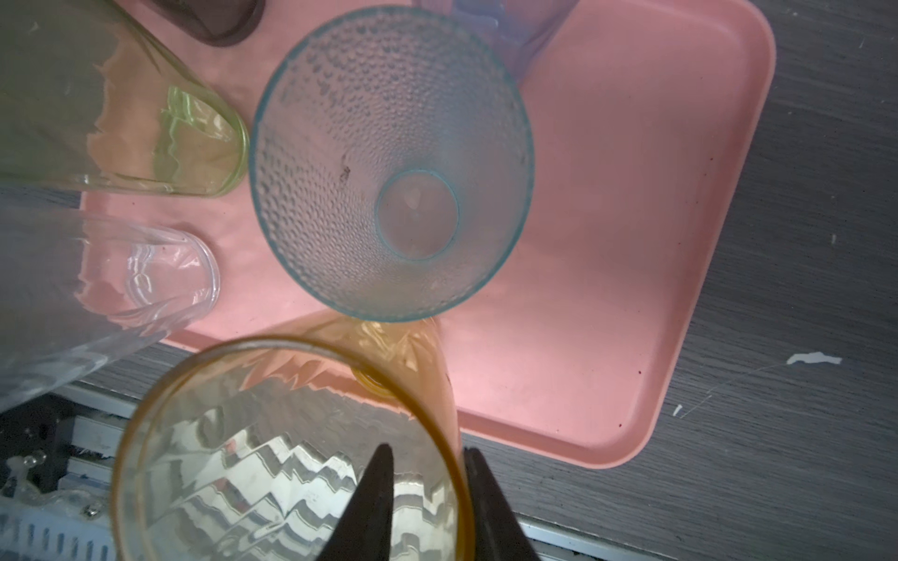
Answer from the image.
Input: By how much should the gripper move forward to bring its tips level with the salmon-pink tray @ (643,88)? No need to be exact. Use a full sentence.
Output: The forward offset of the salmon-pink tray @ (643,88) from the gripper's fingertips along the gripper's axis is 15 cm.
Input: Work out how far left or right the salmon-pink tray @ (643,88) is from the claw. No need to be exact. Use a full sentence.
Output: Measured left/right from the fingertips, the salmon-pink tray @ (643,88) sits 13 cm to the right.
